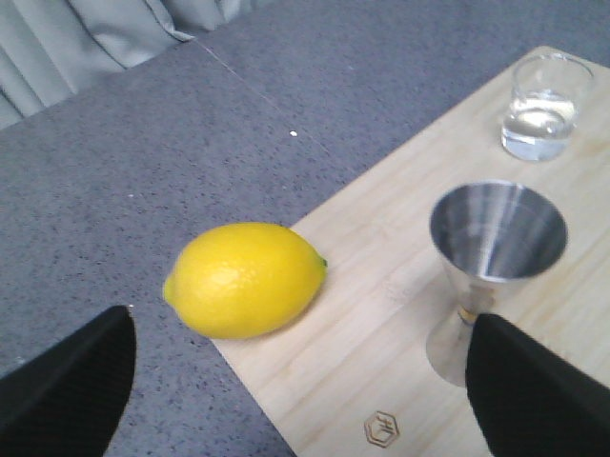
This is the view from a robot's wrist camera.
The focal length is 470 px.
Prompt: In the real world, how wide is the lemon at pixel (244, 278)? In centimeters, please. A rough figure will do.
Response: 8 centimeters

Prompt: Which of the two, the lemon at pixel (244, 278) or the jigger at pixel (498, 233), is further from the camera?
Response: the lemon

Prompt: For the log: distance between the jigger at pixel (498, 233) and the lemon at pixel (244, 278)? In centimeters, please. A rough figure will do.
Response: 13 centimeters

